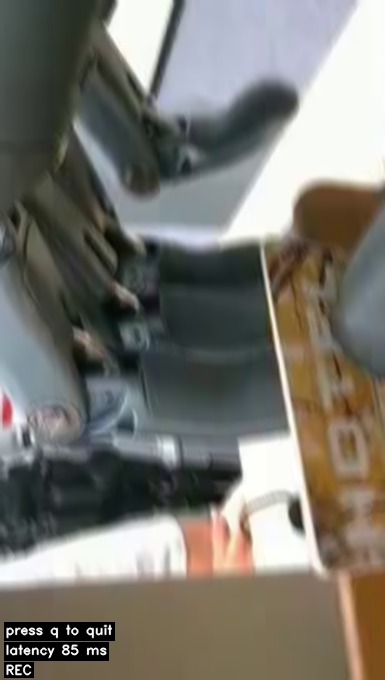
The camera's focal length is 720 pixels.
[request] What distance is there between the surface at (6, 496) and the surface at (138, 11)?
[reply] As the crow flies, the surface at (6, 496) to the surface at (138, 11) is 254.3 centimeters.
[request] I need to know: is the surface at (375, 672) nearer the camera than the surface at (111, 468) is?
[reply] yes
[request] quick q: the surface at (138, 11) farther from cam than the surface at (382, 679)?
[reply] yes
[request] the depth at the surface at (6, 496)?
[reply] From the viewpoint of this photo, the surface at (6, 496) is 196.4 centimeters away.
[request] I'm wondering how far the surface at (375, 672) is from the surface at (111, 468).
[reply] Between the surface at (111, 468) and the surface at (375, 672), the distance is 205.6 centimeters.
